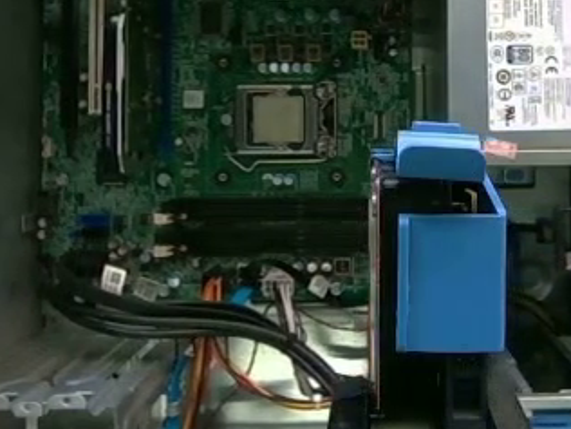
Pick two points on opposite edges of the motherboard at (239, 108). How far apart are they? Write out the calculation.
Real span ≈ 24.0 cm
Edges: (44, 104), (410, 113)
Span in the image = sqrt((410 - 44)^2 + (113 - 104)^2) = 366 px
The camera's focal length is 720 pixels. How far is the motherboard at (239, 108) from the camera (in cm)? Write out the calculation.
Depth = focal length * real span / span in the image = 720 * 24.0 / 366 = 47.2 cm
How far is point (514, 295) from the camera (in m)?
0.469
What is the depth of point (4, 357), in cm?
40.4
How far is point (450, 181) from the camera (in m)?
0.137
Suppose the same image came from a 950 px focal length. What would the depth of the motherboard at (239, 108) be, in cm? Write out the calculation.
Depth = focal length * real span / span in the image = 950 * 24.0 / 366 = 62.3 cm
